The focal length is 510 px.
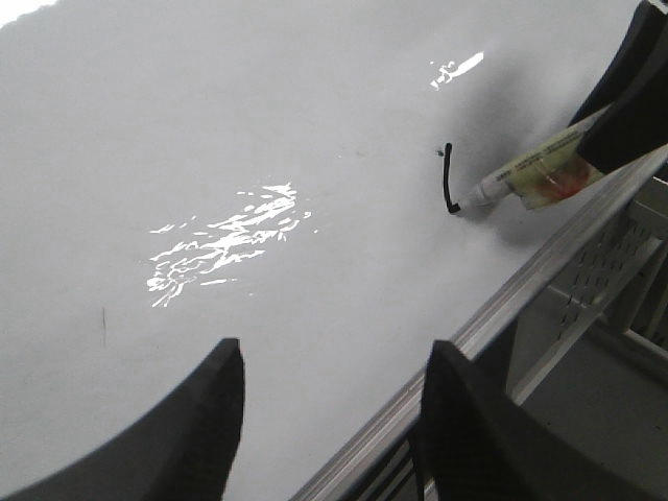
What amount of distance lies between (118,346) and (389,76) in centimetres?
19.7

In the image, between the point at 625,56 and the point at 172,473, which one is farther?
the point at 625,56

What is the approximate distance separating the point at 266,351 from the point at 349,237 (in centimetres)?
7.4

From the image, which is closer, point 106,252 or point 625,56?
point 106,252

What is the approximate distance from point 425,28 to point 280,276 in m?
0.167

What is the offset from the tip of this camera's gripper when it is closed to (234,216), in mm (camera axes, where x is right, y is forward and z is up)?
(-49, 136, 39)

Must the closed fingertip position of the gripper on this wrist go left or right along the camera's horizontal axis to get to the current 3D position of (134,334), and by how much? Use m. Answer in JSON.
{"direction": "left", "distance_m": 0.089}

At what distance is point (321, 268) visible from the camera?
27.2 centimetres

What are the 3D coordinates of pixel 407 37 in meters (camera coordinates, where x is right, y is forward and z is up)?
(0.042, 0.297, 0.110)

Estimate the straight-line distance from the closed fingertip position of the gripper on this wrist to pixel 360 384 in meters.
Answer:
0.172

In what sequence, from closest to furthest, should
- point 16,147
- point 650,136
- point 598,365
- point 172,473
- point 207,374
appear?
point 172,473 → point 207,374 → point 16,147 → point 650,136 → point 598,365

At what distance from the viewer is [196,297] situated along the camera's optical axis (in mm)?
243

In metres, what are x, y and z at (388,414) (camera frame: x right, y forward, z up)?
(0.030, 0.283, -0.101)

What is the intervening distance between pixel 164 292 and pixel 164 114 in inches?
3.24

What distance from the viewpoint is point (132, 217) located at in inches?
9.14

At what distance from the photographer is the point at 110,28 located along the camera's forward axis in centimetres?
23.1

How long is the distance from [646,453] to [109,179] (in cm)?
113.4

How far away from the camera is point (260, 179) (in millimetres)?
258

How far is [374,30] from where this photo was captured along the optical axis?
28.7 cm

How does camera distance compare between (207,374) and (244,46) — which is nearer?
(207,374)

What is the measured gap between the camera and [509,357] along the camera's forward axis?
0.529 meters

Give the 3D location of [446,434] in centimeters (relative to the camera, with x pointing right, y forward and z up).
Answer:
(2.1, 9.7, -3.8)

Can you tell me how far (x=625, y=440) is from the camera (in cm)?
101.7

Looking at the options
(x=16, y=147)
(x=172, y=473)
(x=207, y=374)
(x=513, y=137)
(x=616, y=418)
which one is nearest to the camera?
(x=172, y=473)

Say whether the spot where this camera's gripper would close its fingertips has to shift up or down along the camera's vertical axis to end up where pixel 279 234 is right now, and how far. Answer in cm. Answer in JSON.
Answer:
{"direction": "up", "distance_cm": 3.1}

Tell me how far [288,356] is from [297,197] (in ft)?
0.266

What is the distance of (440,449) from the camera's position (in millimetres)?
99
